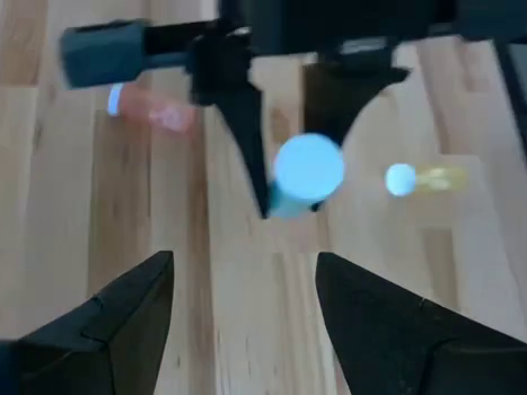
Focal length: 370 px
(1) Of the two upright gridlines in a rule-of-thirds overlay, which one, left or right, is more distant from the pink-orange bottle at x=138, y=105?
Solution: right
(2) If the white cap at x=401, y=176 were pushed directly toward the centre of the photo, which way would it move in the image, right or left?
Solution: left
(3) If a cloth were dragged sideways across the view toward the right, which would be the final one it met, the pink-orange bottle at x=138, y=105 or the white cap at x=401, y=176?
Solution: the white cap
